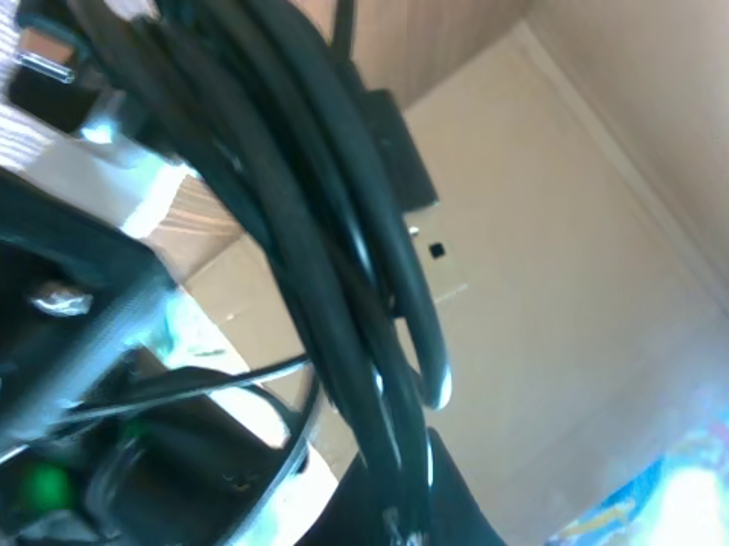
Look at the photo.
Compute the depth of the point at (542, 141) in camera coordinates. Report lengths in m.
Approximately 0.866 meters.

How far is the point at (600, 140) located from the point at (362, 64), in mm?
I get 498 millimeters.

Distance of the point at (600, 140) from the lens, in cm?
Its depth is about 85.3 centimeters.

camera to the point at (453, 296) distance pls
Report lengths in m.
I'd estimate 0.891 meters.

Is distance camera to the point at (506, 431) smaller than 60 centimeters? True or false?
false

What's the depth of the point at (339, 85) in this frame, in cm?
7.3 centimeters from the camera.

